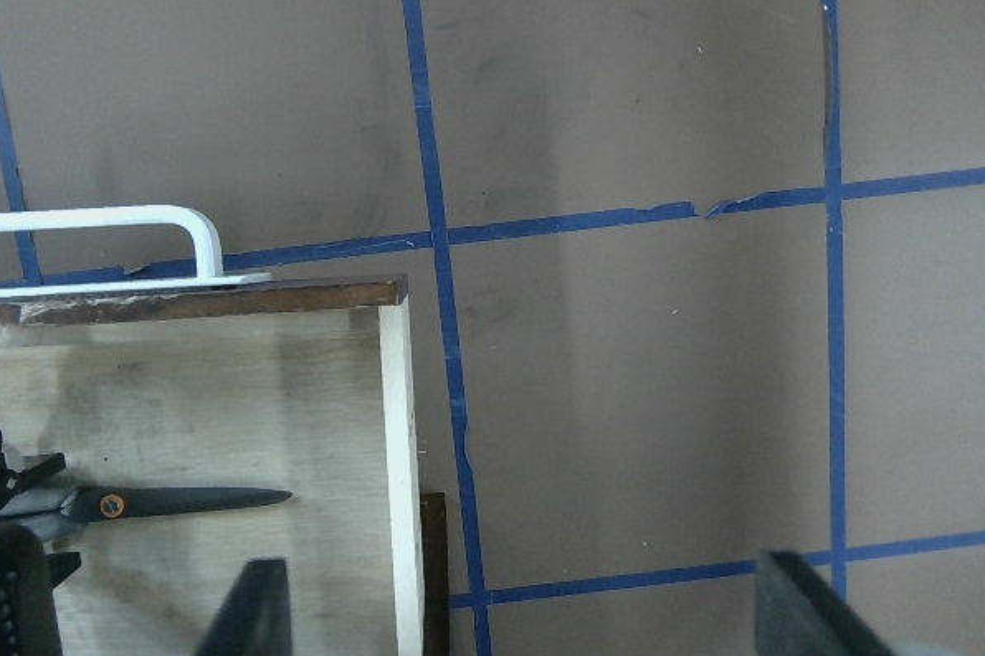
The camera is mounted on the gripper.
sideways alignment to the blade located at 95,504 (centimetres):
17.8 left
tool tip to the white bar handle along axis (centimetres):
15.5
the blade located at 95,504 ahead of fingertips along the gripper's pointing direction (centimetres):
18.2
lateral correction for the white bar handle:
left
TCP vertical move in camera frame for the white bar handle:
up
